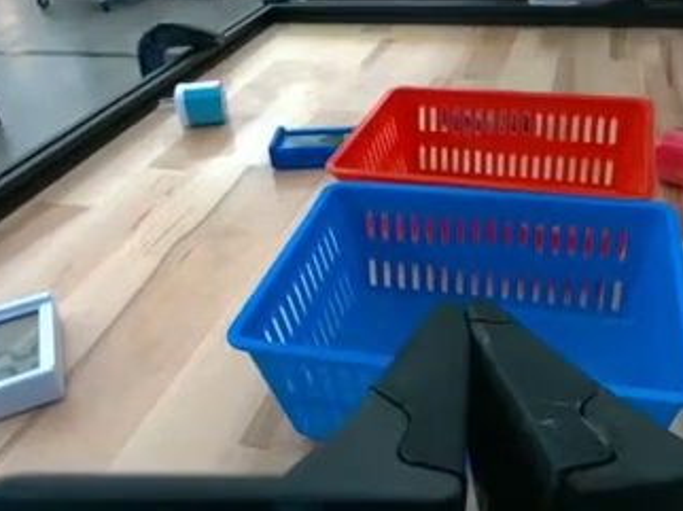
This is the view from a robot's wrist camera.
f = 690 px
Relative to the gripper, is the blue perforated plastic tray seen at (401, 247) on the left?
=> Yep.
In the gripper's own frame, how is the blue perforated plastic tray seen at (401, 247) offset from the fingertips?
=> 10 millimetres left; 72 millimetres down; 200 millimetres forward.
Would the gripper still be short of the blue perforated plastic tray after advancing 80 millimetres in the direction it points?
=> Yep.
